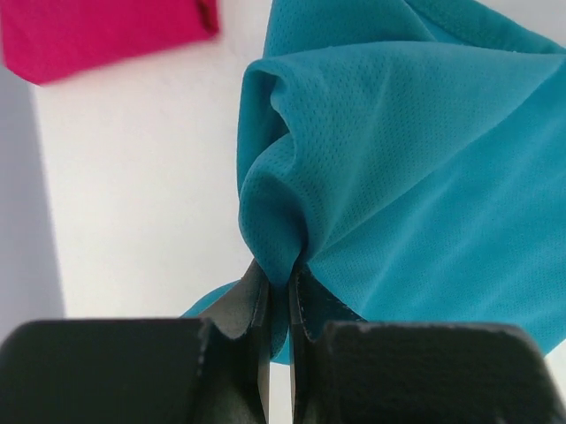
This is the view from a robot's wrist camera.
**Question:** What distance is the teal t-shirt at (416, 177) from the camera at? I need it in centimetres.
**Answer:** 14 centimetres

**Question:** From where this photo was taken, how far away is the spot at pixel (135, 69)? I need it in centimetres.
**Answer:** 31 centimetres

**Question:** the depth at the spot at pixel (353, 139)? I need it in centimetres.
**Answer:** 11 centimetres

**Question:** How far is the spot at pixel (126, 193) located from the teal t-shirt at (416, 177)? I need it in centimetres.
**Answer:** 31 centimetres

